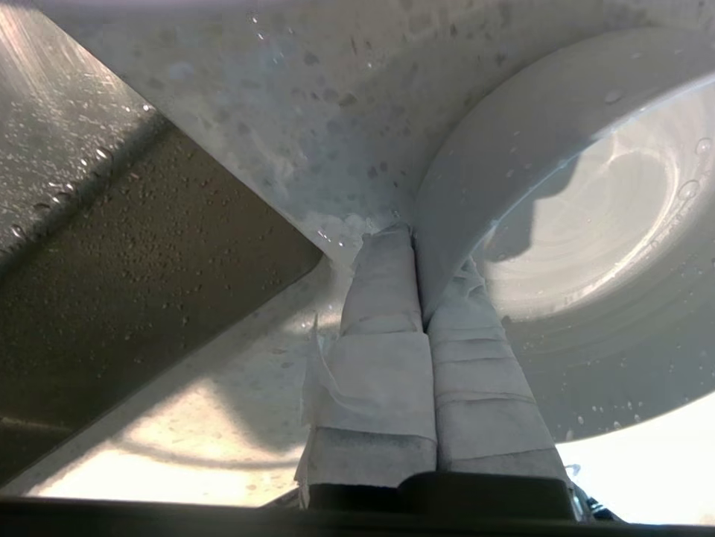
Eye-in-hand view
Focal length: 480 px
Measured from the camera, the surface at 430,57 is 11.4 centimetres away.
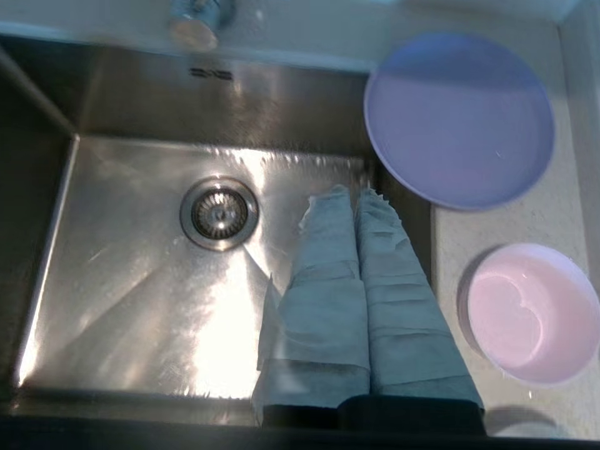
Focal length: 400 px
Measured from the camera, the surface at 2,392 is 50.1 centimetres away.
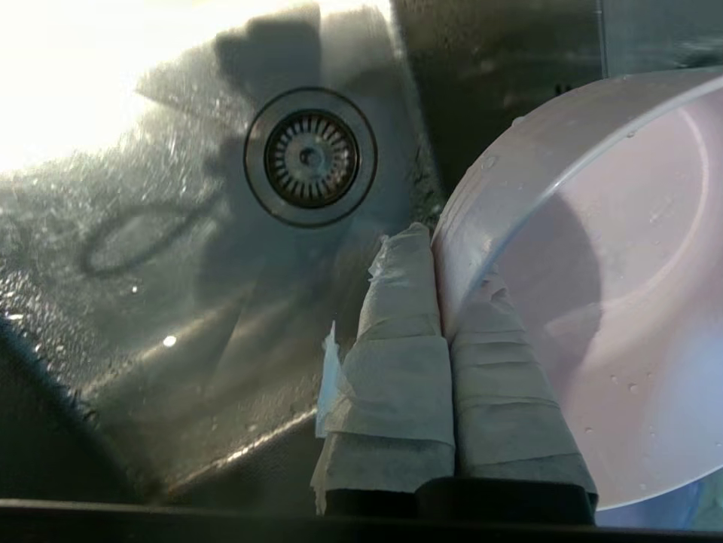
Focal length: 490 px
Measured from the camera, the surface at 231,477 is 46.4 centimetres away.
